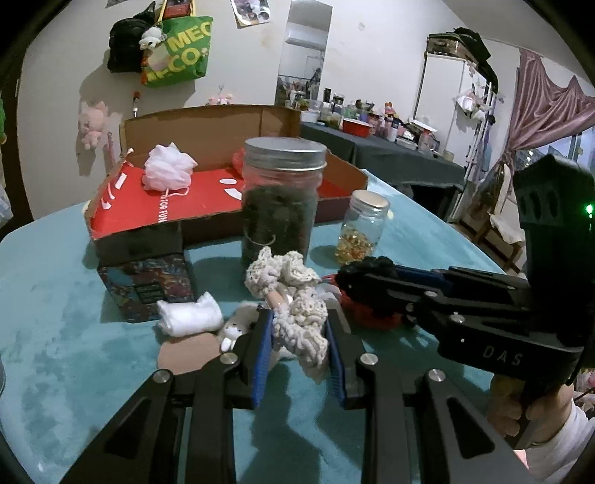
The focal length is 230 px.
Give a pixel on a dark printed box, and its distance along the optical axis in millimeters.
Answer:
(149,287), 136 millimeters

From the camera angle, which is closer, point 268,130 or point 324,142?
point 268,130

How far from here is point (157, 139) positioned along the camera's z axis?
1.082 feet

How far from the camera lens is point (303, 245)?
0.579 feet

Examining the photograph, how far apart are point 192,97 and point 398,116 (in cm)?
160.6

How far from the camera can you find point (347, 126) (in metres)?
1.05

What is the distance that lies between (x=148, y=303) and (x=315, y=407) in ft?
0.47

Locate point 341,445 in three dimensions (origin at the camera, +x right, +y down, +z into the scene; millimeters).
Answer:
(27, 118, 107)

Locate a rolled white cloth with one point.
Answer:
[190,317]

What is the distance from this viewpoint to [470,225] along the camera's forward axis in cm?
208.2

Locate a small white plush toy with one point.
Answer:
[232, 331]

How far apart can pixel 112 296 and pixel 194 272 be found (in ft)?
0.29

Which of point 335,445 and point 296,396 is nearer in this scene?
point 335,445

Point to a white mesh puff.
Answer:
(169, 168)

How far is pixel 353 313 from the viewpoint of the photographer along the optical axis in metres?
0.19

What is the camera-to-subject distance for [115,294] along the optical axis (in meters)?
0.13

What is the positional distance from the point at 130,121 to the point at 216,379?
0.46 m

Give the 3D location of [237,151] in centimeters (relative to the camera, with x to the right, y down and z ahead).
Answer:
(-12.7, -22.1, 42.6)

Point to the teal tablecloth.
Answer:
[74,335]

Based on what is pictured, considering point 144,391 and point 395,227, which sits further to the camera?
point 395,227

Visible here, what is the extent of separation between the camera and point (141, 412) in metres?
0.04

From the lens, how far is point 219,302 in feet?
0.61
